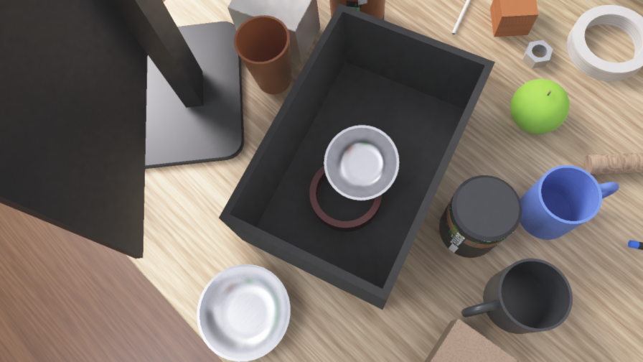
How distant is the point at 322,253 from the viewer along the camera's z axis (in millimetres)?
669

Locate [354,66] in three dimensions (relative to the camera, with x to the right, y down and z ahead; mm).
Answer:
(47, -163, 749)

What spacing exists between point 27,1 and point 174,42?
0.859ft

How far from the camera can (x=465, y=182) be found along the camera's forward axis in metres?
0.58

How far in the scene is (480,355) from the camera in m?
0.57

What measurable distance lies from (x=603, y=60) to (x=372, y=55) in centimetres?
30.9

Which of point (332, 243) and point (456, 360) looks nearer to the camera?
point (456, 360)

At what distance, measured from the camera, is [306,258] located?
55.1 centimetres

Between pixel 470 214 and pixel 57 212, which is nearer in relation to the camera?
pixel 57 212

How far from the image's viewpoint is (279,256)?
0.64 m

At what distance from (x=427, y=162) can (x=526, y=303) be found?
0.694 ft

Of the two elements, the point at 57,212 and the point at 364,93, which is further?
the point at 364,93

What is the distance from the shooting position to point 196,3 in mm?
807

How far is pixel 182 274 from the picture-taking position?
67.7 centimetres

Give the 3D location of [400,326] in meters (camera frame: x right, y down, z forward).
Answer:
(0.095, 0.176, 0.637)

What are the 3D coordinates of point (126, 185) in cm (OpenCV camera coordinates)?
(-19.1, 0.5, 51.6)

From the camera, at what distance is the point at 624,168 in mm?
656

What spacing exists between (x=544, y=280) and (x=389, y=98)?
307 millimetres

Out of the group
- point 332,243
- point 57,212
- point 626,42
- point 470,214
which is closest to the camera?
point 57,212

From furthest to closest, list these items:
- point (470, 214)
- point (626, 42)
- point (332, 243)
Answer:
point (626, 42), point (332, 243), point (470, 214)

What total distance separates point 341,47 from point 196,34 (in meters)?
0.23

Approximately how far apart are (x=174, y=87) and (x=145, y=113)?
11.0 cm

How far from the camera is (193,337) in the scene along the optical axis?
130.6 cm
